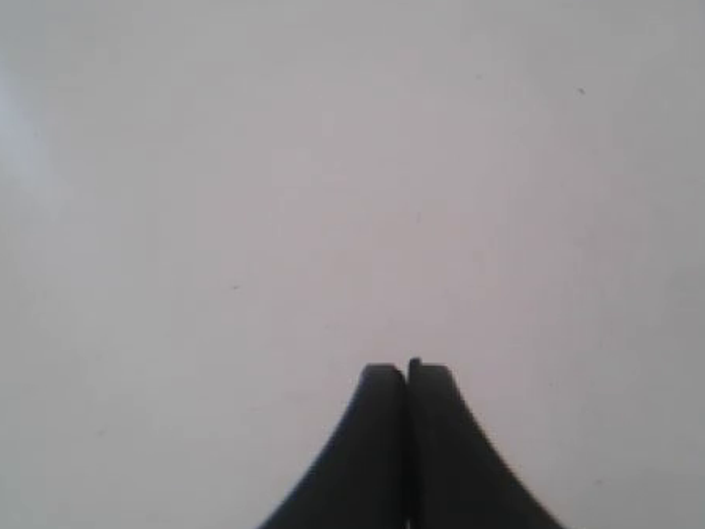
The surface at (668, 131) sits 14.1 in from the camera.
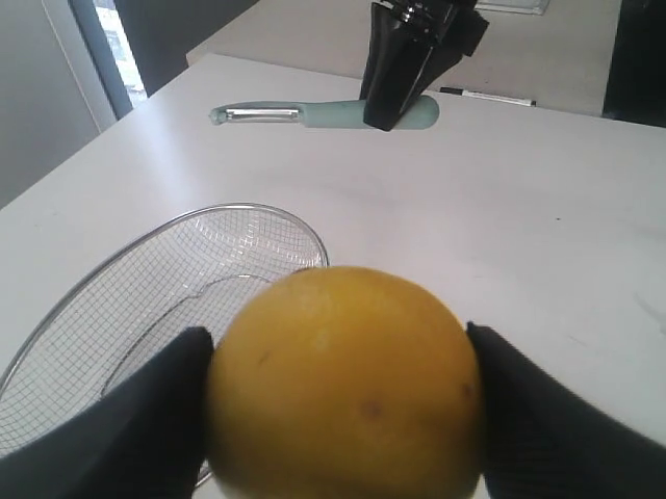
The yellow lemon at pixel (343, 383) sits 3.4 in from the camera.
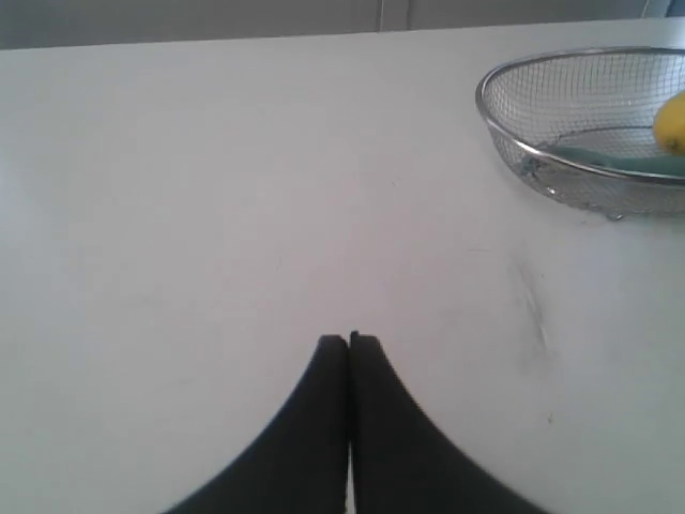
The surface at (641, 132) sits 18.5 in from the camera.
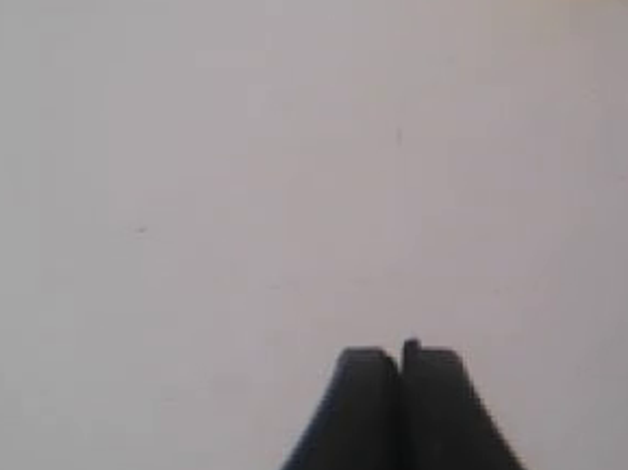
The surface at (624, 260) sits 11.5 in from the camera.
